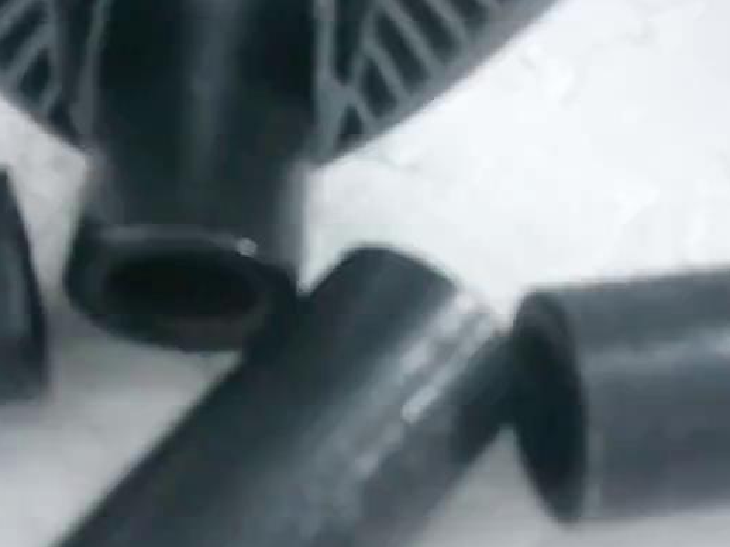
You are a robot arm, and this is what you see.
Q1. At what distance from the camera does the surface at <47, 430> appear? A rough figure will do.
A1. 147 mm

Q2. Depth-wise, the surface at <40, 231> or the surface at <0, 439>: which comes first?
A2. the surface at <40, 231>

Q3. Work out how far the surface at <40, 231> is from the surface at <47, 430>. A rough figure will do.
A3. 50 mm

